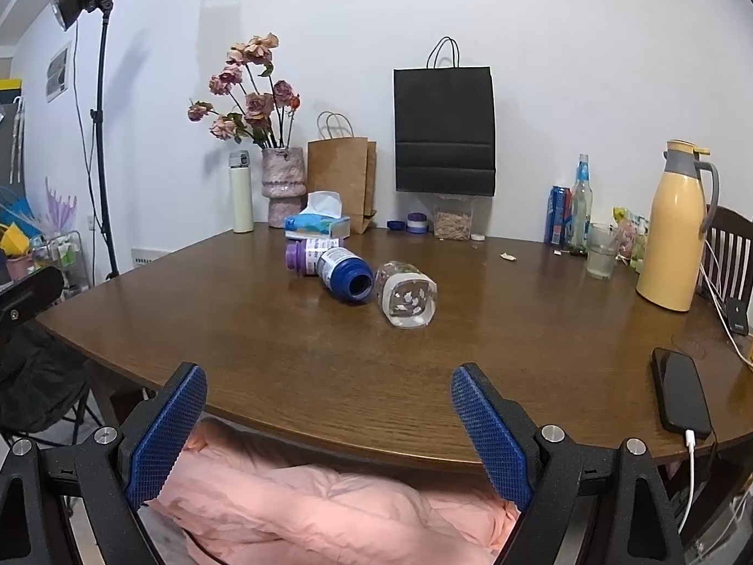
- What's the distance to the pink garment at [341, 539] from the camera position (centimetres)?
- 19.2 cm.
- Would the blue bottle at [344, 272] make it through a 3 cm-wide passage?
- no
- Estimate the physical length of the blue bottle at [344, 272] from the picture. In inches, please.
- It's 3.8 in long.
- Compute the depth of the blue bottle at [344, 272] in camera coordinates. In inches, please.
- Roughly 18.2 in.
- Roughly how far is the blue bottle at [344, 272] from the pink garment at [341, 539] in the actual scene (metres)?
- Around 0.335 m.
